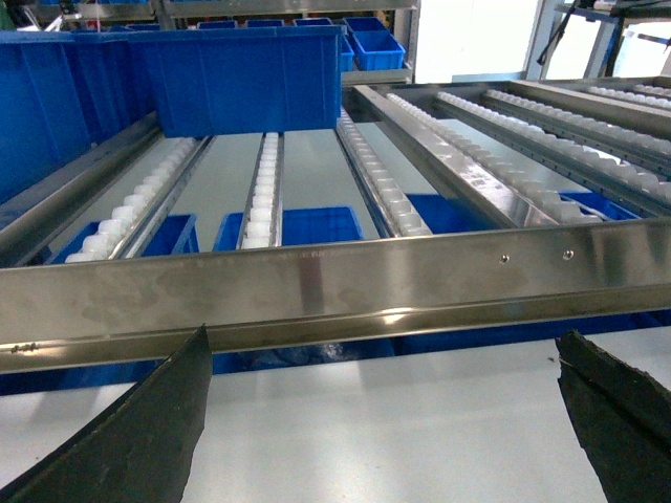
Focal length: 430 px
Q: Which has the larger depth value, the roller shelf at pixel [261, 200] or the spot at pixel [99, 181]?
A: The spot at pixel [99, 181].
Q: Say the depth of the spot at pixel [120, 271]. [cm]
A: 29.7 centimetres.
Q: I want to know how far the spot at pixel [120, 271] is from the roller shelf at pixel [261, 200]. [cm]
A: 20.1 centimetres.
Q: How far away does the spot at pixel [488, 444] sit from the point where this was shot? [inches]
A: 14.6 inches.
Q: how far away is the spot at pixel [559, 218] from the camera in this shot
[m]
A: 0.376 metres.
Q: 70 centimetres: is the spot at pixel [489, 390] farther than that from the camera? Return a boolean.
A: False
